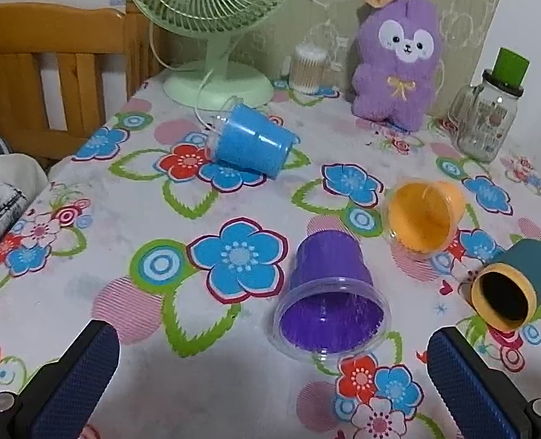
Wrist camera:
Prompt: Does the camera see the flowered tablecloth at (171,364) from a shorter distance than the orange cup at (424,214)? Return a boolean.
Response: true

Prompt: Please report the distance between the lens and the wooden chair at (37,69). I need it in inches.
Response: 25.0in

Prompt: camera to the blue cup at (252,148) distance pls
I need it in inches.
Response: 14.9in

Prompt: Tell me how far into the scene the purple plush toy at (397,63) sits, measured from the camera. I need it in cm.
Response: 50.4cm

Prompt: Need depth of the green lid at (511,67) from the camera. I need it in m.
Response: 0.436m

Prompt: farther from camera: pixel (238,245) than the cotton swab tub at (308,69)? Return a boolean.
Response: false

